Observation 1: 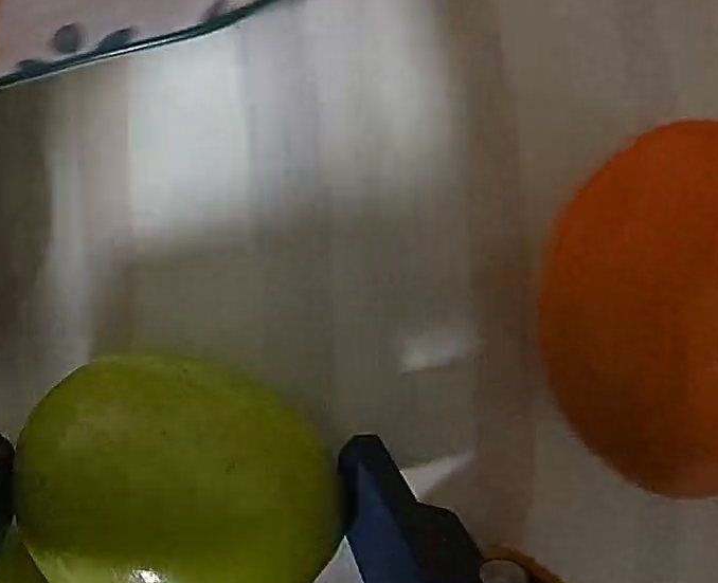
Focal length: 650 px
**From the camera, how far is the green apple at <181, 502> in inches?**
roughly 3.4 inches

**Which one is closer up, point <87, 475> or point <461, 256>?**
point <87, 475>

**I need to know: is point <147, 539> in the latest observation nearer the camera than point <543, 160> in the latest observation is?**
yes

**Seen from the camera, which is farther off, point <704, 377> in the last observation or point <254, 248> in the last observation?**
point <254, 248> in the last observation

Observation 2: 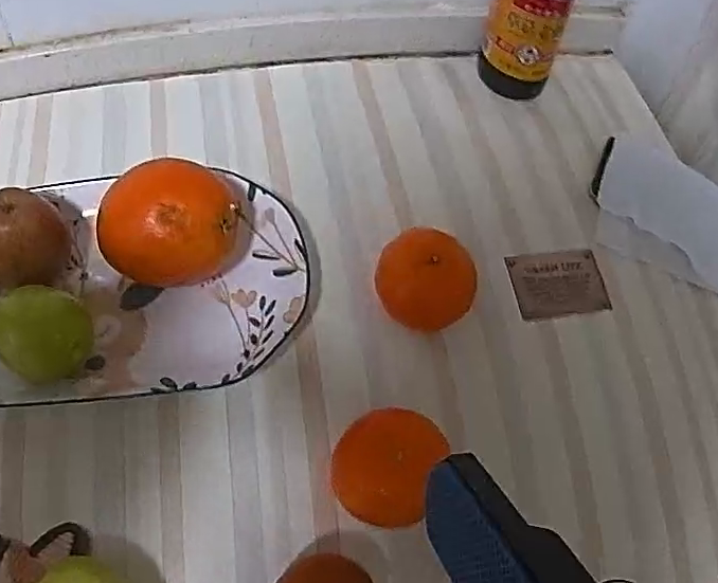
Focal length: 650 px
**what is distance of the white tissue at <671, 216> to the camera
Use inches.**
roughly 18.1 inches

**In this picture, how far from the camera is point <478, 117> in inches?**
roughly 20.0 inches

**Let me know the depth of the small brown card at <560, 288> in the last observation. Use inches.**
roughly 17.3 inches

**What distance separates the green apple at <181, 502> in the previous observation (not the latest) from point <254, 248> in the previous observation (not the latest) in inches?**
roughly 2.5 inches

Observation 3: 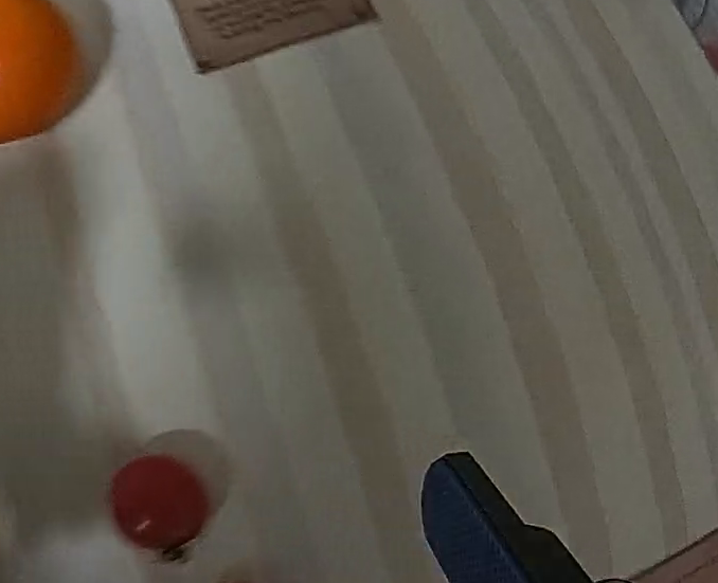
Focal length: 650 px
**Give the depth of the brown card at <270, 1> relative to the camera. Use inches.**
roughly 9.3 inches

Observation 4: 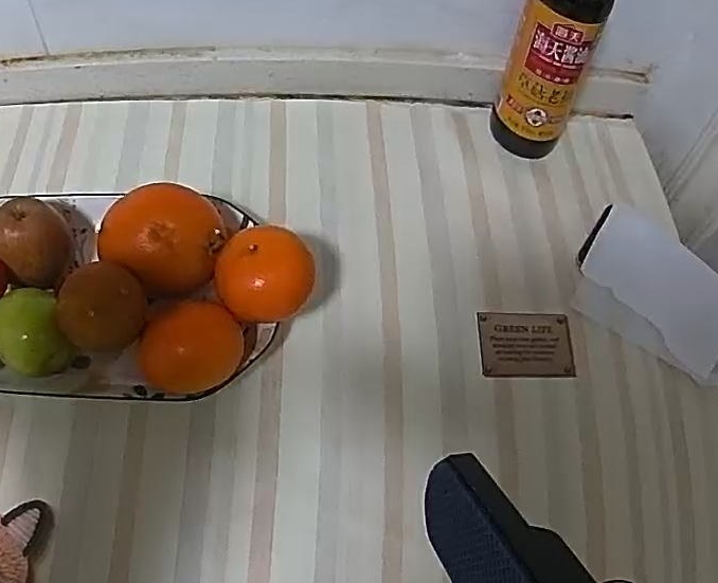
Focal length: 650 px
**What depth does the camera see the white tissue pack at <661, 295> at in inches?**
roughly 18.7 inches

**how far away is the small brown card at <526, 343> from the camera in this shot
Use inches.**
roughly 18.2 inches

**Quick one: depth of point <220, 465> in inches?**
roughly 15.4 inches

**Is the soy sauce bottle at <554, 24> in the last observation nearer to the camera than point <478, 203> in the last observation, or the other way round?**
the soy sauce bottle at <554, 24> in the last observation

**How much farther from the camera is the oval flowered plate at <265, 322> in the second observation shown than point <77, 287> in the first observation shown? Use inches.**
9.7 inches

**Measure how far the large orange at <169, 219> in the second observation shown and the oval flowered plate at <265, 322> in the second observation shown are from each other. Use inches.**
roughly 3.4 inches

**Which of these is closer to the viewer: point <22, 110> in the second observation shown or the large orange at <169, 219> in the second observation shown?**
the large orange at <169, 219> in the second observation shown

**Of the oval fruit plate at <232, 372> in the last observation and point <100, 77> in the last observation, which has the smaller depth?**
the oval fruit plate at <232, 372> in the last observation

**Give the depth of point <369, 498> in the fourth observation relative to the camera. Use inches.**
roughly 15.5 inches

